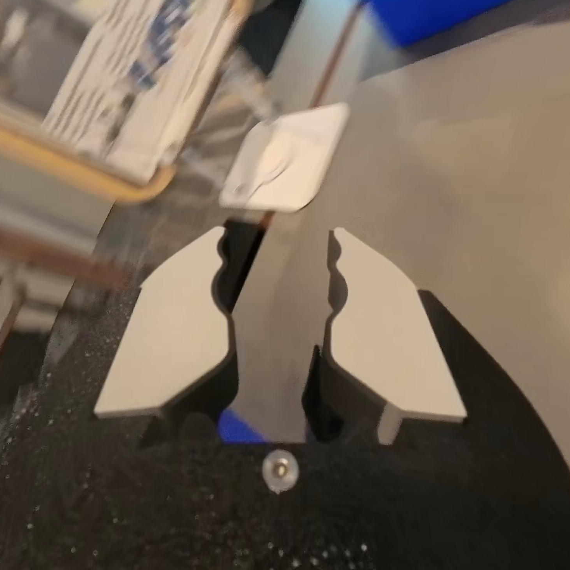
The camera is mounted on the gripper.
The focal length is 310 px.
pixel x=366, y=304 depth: 8.9 centimetres.
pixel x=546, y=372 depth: 22.1 centimetres.
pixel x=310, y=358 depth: 34.3 centimetres.
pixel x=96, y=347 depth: 7.5 centimetres.
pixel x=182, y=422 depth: 6.8 centimetres.
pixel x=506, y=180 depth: 26.6 centimetres.
